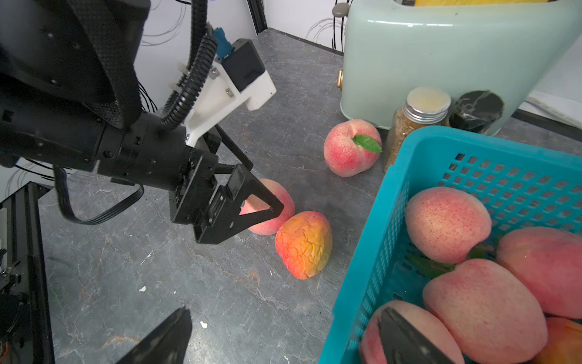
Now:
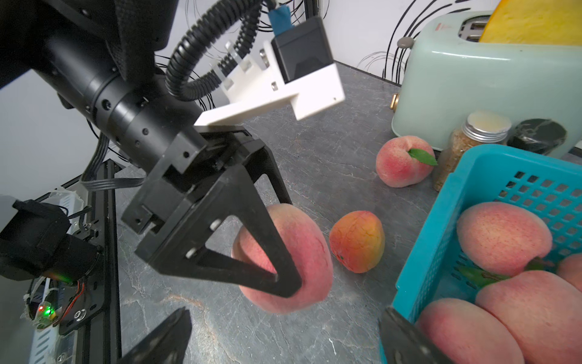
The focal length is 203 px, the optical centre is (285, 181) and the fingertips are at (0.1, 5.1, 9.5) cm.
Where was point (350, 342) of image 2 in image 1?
[306, 355]
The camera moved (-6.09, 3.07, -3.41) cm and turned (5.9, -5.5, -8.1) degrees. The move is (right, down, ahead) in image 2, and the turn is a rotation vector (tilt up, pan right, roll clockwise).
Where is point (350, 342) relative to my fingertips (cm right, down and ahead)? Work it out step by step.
Match in image 1: (306, 355)
Lens distortion: small
Corrected for the turn = (306, 355) rotated by (-5.9, 5.5, 8.1) degrees = (300, 400)
Parallax in y = 400 - 342 = 58 px
Pixels from centre = 400 - 181 = 219 px
Depth = (focal length × move down - pixels from centre × move ahead) / parallax = (203 × 3.07 - 219 × (-3.41)) / 58 = (623.21 - (-746.79)) / 58 = 1370 / 58 = 23.6 cm
Right of the camera ≈ 7.7 cm
Down from the camera ≈ 17.5 cm
From the fingertips = (right, down, depth) - fingertips = (7.7, 17.5, 23.6) - (0.1, 5.1, 9.5) = (7.6, 12.4, 14.1) cm
Is that point where the fingertips would close? no
